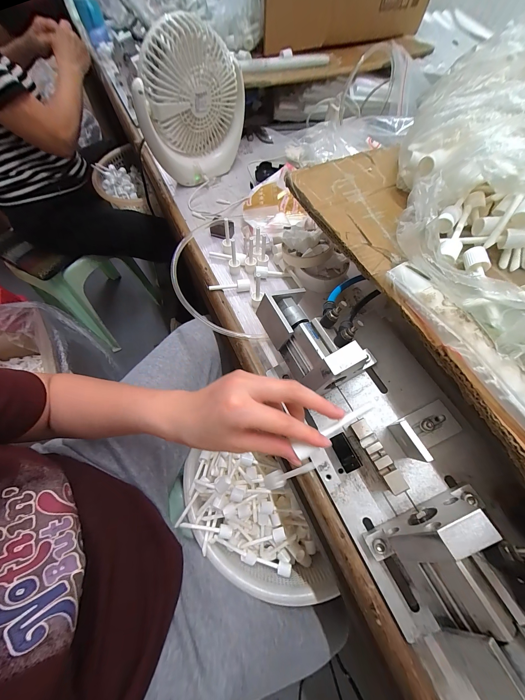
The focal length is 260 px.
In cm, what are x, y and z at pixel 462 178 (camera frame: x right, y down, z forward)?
(19.1, -16.4, 24.6)

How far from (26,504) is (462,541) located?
339 millimetres

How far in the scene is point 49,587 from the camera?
19.7cm

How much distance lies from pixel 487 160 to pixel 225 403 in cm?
30.4

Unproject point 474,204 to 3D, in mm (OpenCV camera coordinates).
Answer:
(223, -154, 272)

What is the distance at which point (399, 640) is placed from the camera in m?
0.23

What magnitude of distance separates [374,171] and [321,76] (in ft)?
1.52

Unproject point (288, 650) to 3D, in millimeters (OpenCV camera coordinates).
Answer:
(35, 415, 357)

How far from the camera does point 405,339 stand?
357 millimetres

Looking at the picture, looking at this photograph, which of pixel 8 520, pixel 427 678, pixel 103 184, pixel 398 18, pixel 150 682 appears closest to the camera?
pixel 8 520

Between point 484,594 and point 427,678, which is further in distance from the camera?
point 427,678

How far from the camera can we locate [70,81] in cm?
63.0

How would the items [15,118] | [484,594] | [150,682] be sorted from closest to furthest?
[484,594] → [150,682] → [15,118]

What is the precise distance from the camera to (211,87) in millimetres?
440

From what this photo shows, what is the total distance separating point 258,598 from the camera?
1.236 ft

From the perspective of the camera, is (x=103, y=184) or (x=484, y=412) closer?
(x=484, y=412)

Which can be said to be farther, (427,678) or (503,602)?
(427,678)

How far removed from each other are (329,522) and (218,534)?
0.23 metres

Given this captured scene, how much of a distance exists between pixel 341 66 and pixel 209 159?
1.276 ft

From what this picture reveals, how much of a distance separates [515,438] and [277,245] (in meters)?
0.39

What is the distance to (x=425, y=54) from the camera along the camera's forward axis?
0.62 m

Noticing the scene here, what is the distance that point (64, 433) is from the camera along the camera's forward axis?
0.975ft

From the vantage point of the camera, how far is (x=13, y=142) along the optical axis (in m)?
0.56
